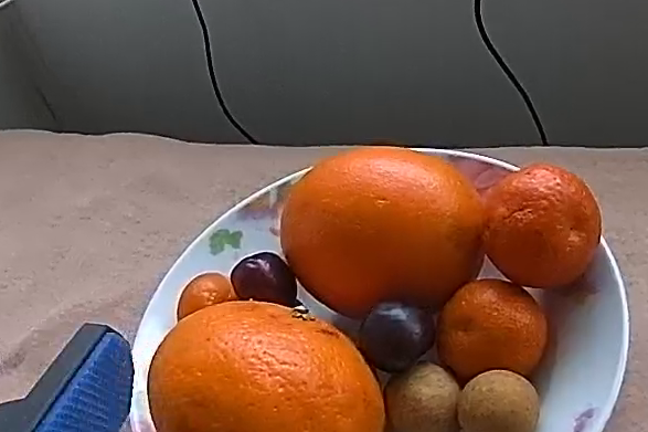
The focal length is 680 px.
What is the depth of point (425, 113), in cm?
50.4
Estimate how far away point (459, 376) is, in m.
0.214
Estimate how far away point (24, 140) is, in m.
0.443
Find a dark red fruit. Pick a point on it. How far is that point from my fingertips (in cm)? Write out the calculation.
Where the fingertips would meet: at (400, 333), depth ≈ 12.9 cm
Dark red fruit: at (393, 334), depth ≈ 21.0 cm
Forward = object depth − fingertip depth = 21.0 − 12.9 = 8.1 cm
Right of the fingertips ≈ -0.2 cm
Down from the fingertips ≈ 2.3 cm
Total distance = √(forward² + right² + down²) = √(8.1² + (-0.2)² + 2.3²) = 8.4 cm
